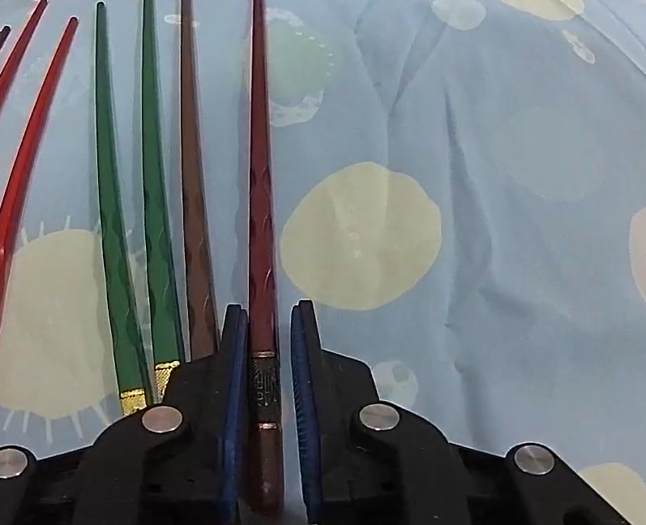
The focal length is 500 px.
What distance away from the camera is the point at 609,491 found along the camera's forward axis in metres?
0.101

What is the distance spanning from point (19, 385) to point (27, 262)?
1.64 inches

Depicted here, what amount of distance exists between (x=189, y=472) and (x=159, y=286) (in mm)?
76

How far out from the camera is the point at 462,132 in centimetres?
16.1

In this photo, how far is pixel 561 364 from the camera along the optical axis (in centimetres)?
12.0

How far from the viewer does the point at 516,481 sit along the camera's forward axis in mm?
64

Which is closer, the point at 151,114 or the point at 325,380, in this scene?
the point at 325,380

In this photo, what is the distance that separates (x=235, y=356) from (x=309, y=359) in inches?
0.60

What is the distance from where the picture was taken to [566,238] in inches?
5.46

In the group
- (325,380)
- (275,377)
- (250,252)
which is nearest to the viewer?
(325,380)

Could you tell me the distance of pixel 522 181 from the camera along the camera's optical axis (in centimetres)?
15.0

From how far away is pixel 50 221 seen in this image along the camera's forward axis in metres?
0.148

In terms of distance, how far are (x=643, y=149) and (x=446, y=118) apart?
0.077 m

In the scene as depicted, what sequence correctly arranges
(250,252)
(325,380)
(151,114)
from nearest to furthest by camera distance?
(325,380), (250,252), (151,114)

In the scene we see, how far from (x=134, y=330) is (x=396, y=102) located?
11.5 centimetres

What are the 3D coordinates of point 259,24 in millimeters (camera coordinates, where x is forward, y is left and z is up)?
(197, 26, 101)

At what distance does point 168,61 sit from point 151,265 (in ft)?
0.321

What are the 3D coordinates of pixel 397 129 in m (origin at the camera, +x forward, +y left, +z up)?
(0.163, -0.025, 0.044)

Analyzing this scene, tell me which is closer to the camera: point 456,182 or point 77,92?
point 456,182

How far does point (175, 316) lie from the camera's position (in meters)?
0.131

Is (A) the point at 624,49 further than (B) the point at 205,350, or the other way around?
(A) the point at 624,49

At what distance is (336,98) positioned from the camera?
17.2 centimetres

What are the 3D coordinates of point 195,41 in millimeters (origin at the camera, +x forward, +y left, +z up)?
(194, 53, 93)
